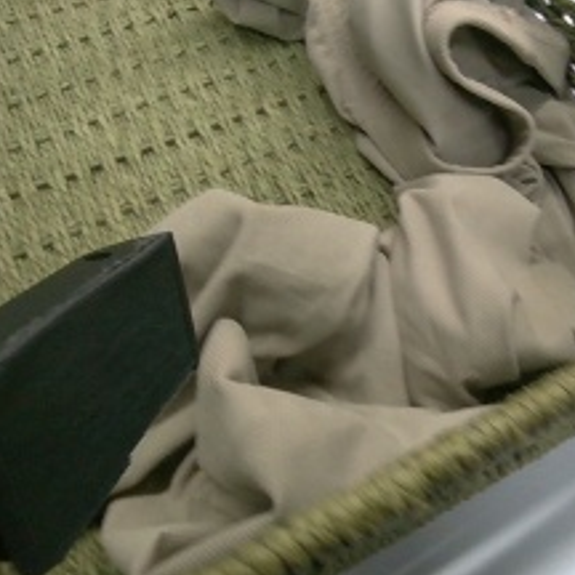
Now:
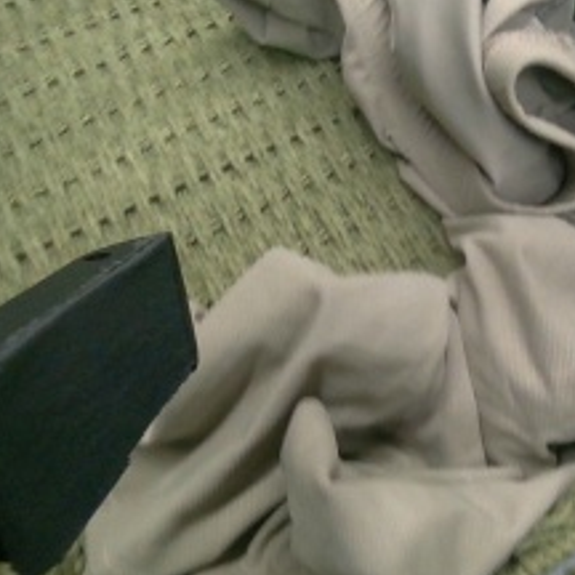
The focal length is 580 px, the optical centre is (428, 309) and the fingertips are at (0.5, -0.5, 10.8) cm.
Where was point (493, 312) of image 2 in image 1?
[421, 257]
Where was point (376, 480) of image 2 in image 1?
[279, 389]
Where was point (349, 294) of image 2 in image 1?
[270, 220]
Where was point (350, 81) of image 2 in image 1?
[312, 56]
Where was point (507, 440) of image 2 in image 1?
[428, 380]
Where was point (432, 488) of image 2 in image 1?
[341, 408]
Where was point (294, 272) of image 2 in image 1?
[223, 202]
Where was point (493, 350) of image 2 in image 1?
[418, 291]
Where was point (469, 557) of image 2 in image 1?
[363, 465]
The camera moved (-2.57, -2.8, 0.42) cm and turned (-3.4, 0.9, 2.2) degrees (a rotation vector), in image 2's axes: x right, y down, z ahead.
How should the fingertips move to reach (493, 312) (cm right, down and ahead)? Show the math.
Match in image 1: (421, 257)
Lens distortion: small
With the camera's turn undone = (421, 257) rotated by (3.4, -0.9, -2.2) degrees = (409, 223)
Parallax in y = 223 - 312 = -89 px
Pixels from centre = 223 - 309 = -86 px
Depth = (focal length × move down - pixels from centre × move ahead) / parallax = (580 × (-2.8) - (-86) × 0.42) / (-89) = (-1624 - (-36.12)) / (-89) = -1587.88 / (-89) = 17.8 cm
Right of the camera = (x - centre x) × depth / focal length = (493 - 428) × 17.8 / 580 = 2.0 cm
Down from the camera = (y - centre y) × depth / focal length = (312 - 309) × 17.8 / 580 = 0.1 cm
From the fingertips = (right, down, depth) - fingertips = (2.0, 0.1, 17.8) - (0.5, -0.5, 10.8) = (1.5, 0.6, 7.0) cm
If I closed now, would that point be between the fingertips? no
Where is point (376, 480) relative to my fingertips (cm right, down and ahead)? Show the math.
Match in image 1: (279, 389)
Lens distortion: small
With the camera's turn undone = (279, 389) rotated by (3.4, -0.9, -2.2) degrees = (273, 360)
Parallax in y = 360 - 480 = -120 px
Pixels from centre = 360 - 309 = 51 px
Depth = (focal length × move down - pixels from centre × move ahead) / parallax = (580 × (-2.8) - 51 × 0.42) / (-120) = (-1624 - 21.42) / (-120) = -1645.42 / (-120) = 13.7 cm
Right of the camera = (x - centre x) × depth / focal length = (376 - 428) × 13.7 / 580 = -1.2 cm
Down from the camera = (y - centre y) × depth / focal length = (480 - 309) × 13.7 / 580 = 4.0 cm
From the fingertips = (right, down, depth) - fingertips = (-1.2, 4.0, 13.7) - (0.5, -0.5, 10.8) = (-1.7, 4.5, 2.9) cm
If I closed now, would that point be between the fingertips? no
